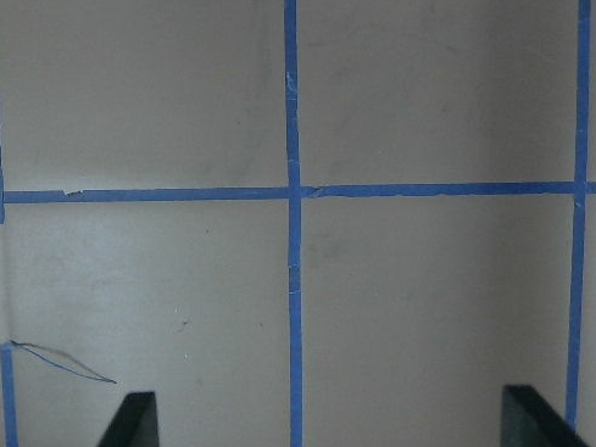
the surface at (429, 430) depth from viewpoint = 50 centimeters
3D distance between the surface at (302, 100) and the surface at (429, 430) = 30 centimeters
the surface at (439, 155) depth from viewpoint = 47 centimeters
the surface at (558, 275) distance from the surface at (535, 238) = 4 centimeters
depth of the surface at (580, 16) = 46 centimeters
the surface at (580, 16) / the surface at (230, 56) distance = 29 centimeters
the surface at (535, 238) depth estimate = 48 centimeters
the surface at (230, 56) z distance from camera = 45 centimeters
